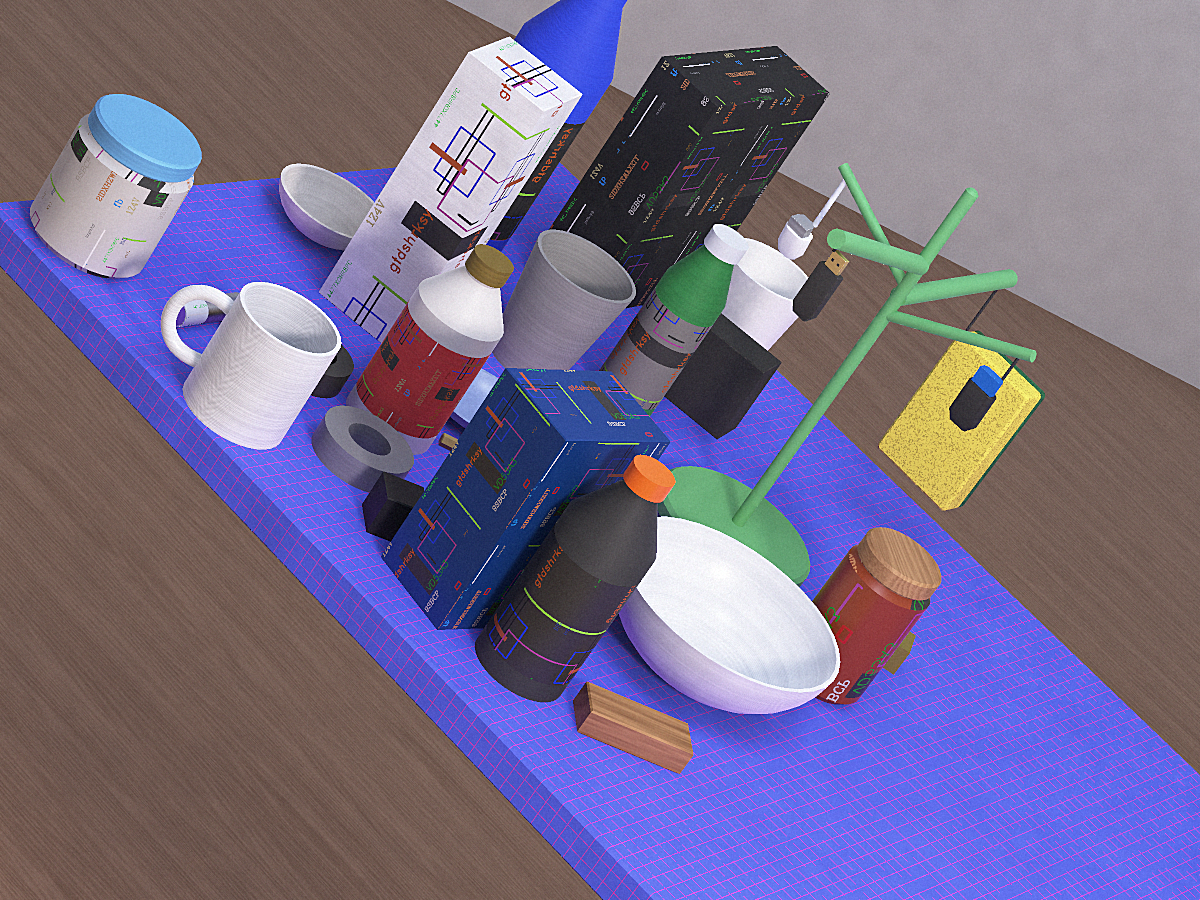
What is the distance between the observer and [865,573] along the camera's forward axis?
2.62 meters

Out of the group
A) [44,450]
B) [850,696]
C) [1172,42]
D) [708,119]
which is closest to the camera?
[850,696]

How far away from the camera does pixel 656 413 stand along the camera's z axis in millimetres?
2869

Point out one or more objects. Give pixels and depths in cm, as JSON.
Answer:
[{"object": "bottle", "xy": [575, 584], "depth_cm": 241.0}, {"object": "plug", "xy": [795, 236], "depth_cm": 270.5}]

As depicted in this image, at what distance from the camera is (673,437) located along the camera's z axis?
9.362ft

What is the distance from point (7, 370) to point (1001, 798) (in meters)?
1.81

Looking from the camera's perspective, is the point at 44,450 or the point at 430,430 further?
the point at 44,450

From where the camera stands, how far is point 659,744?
2.46 metres

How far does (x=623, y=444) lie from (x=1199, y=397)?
3718mm

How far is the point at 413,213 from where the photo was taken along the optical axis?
8.814 feet

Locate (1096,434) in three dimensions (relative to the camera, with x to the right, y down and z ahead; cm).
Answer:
(72.9, -2.3, 569.7)

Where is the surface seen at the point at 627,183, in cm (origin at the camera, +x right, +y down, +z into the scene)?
(2.0, -19.8, 288.3)

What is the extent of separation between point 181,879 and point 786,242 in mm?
1217

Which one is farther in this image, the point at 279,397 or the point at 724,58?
the point at 724,58

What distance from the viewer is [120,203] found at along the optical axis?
8.350 ft

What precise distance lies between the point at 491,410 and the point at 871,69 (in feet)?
11.15

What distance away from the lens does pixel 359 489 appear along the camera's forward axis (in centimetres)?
254.7

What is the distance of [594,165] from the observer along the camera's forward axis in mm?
2896
